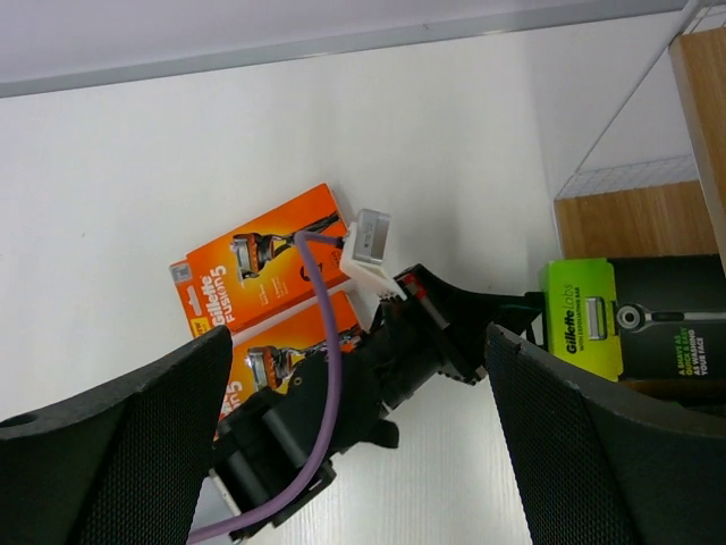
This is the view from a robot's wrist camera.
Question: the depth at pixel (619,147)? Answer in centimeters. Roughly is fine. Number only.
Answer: 43

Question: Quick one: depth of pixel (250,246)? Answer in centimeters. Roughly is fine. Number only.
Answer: 47

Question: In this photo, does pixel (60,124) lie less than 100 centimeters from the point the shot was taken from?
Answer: yes

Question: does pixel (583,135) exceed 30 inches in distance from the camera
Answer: no

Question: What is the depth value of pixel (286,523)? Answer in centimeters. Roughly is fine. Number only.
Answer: 44

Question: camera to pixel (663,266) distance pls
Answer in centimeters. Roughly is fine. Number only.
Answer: 35

